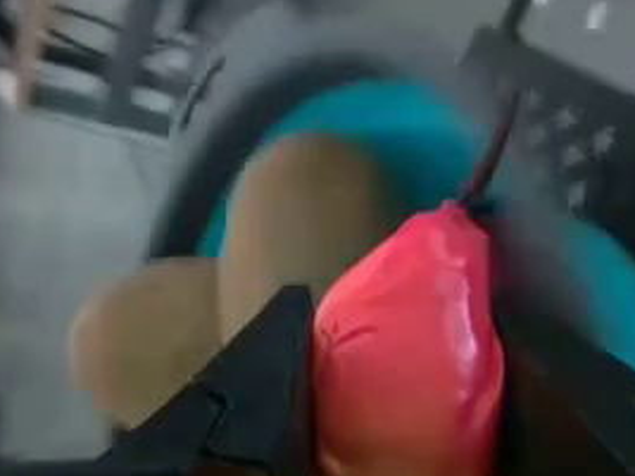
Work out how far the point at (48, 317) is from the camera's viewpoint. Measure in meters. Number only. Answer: 3.99
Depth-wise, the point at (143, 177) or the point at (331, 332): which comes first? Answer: point at (331, 332)
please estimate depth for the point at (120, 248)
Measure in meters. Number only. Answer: 3.85
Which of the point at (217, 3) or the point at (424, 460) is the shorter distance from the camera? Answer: point at (424, 460)
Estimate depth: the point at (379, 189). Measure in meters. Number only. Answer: 0.18
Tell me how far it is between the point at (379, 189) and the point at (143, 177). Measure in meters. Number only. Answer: 3.69
